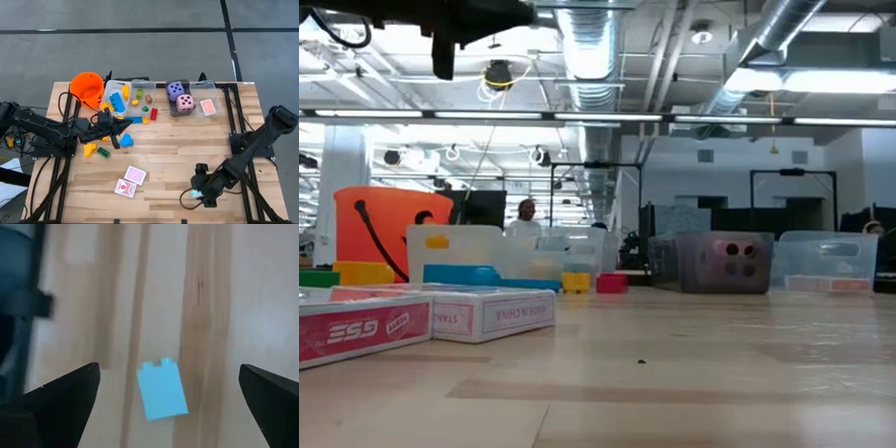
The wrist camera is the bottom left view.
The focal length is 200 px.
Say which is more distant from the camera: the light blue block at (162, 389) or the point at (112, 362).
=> the point at (112, 362)
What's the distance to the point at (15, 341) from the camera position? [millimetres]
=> about 205 mm
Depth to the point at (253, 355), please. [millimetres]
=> about 162 mm
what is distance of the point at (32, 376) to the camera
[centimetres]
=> about 19.7 cm
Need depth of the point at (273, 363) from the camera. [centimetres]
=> about 15.8 cm
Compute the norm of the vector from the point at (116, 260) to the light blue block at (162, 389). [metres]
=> about 0.127 m
